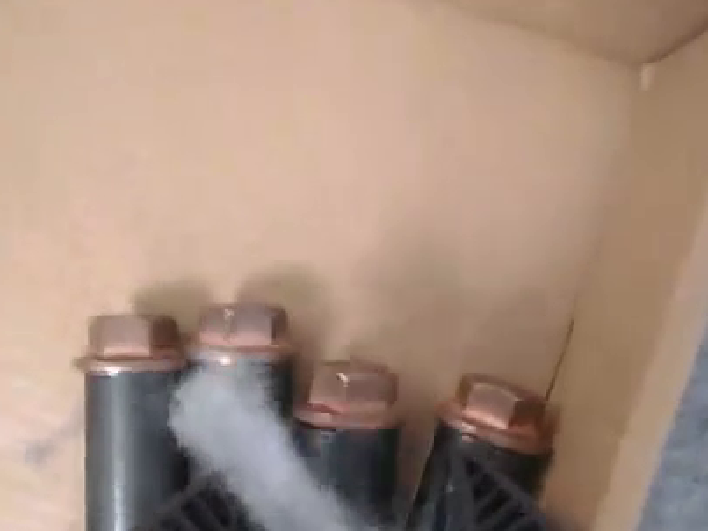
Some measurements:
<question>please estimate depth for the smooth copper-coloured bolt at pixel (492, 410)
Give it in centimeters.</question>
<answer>roughly 13.6 centimeters</answer>
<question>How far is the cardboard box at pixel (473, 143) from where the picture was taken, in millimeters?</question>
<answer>roughly 150 millimeters</answer>
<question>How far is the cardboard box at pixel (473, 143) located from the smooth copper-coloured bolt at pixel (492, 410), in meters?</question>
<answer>roughly 0.051 meters</answer>
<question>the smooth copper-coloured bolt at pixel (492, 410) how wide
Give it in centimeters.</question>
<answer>roughly 1.1 centimeters</answer>
